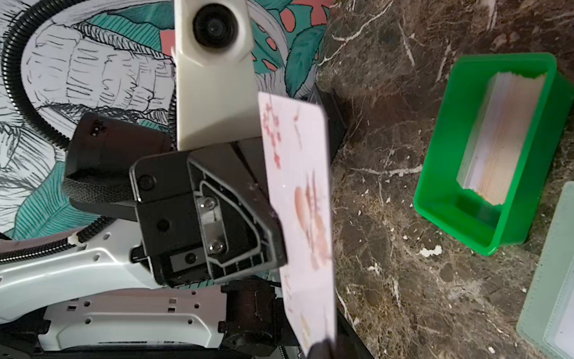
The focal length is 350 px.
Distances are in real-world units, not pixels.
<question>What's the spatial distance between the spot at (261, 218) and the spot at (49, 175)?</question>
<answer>71.9 cm</answer>
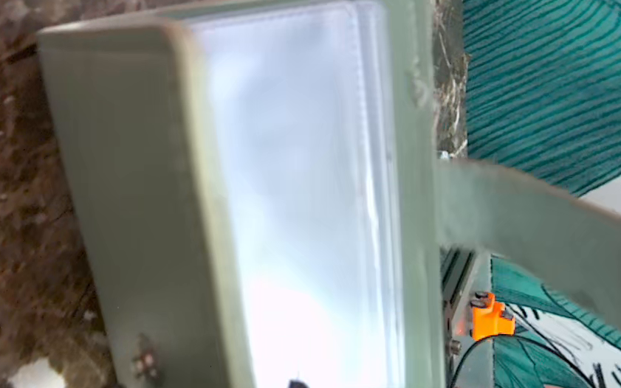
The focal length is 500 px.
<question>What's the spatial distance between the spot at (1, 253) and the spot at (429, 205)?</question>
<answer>9.5 cm</answer>
